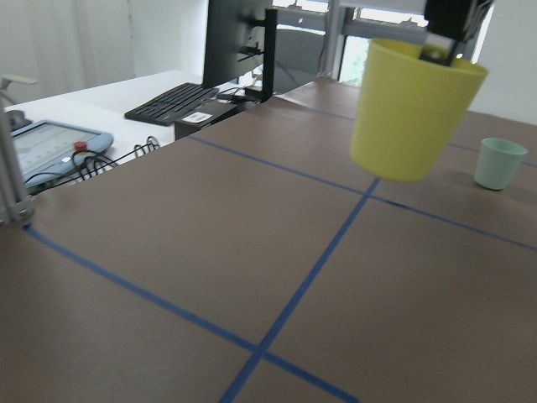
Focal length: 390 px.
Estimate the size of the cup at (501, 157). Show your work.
True span ≈ 10.6 cm
Edges: (494, 189), (506, 139)
Span in pixels = √((506 − 494)² + (189 − 139)²) = 51 px
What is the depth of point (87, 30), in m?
2.146
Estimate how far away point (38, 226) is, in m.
0.507
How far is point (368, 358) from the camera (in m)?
0.389
